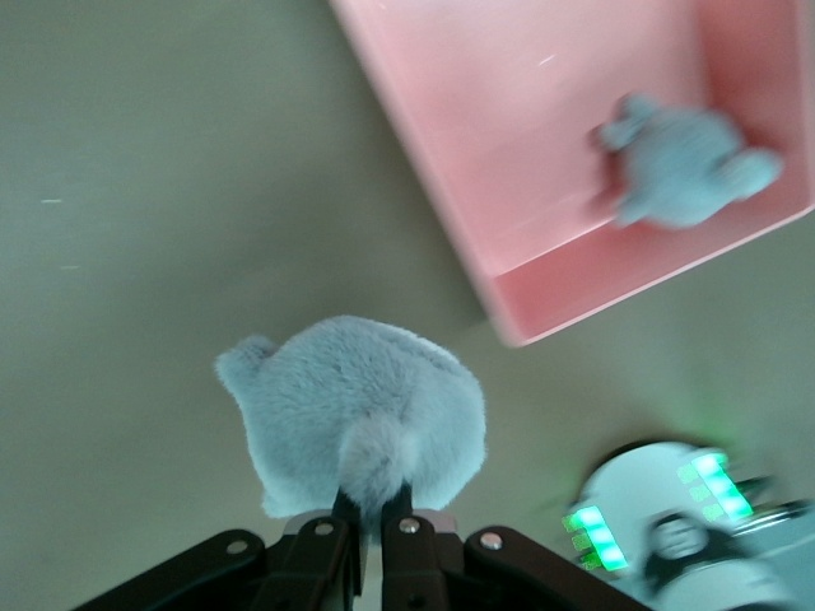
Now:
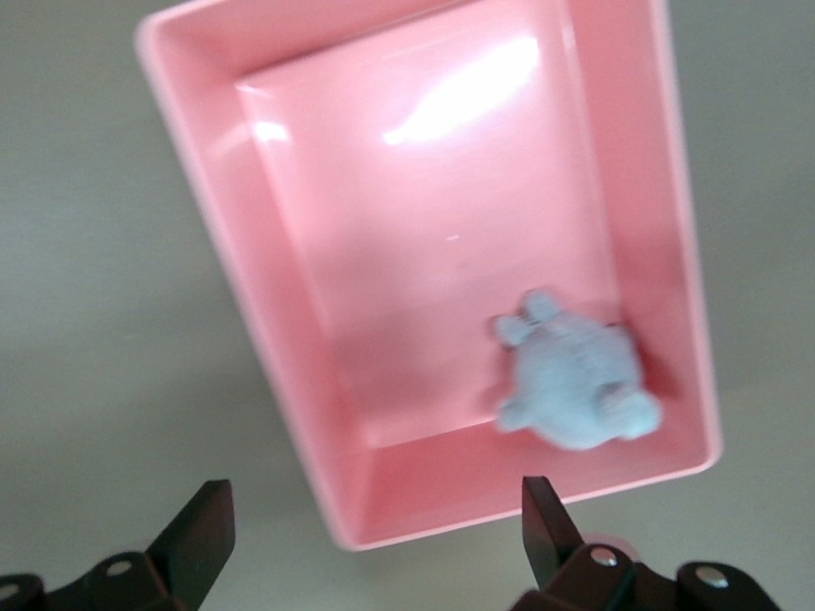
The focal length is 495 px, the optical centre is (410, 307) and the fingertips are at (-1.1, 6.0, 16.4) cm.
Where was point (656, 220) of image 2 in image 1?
out of view
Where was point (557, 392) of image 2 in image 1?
[673, 175]
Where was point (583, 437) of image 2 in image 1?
[702, 208]
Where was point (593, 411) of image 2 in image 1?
[710, 182]
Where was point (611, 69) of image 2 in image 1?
out of view
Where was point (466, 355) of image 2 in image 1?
[573, 170]
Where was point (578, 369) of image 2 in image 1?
[689, 151]
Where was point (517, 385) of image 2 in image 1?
[632, 180]
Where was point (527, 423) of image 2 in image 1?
[646, 212]
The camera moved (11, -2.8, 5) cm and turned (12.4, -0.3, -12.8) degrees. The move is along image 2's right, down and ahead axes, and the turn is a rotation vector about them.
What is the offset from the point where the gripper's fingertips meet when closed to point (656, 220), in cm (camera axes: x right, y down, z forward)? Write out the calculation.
Match in image 1: out of view, so can't triangulate
Depth by eye ≈ 28.2 cm
Right of the camera ≈ 14.2 cm
Down from the camera ≈ -5.0 cm
From the fingertips = (right, down, depth) − fingertips = (14.2, -5.0, 28.2) − (-1.1, 6.0, 16.4) = (15.3, -11.0, 11.8) cm
Between the fingers? no
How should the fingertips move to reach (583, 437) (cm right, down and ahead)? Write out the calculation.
Match in image 1: (702, 208)
Lens distortion: small
Without the rotation = (702, 208) rotated by (-12.4, 0.3, 12.8) degrees = (707, 382)
Shift in x = 707 − 583 = 124 px
Pixels from centre = 707 − 410 = 297 px
Depth = (focal length × move right − pixels from centre × move ahead) / shift = (495 × 11 − 297 × 5) / 124 = (5445 − 1485) / 124 = 3960 / 124 = 31.9 cm
Right of the camera ≈ 11.3 cm
Down from the camera ≈ 8.4 cm
From the fingertips = (right, down, depth) − fingertips = (11.3, 8.4, 31.9) − (-1.1, 6.0, 16.4) = (12.4, 2.4, 15.5) cm
Between the fingers? no
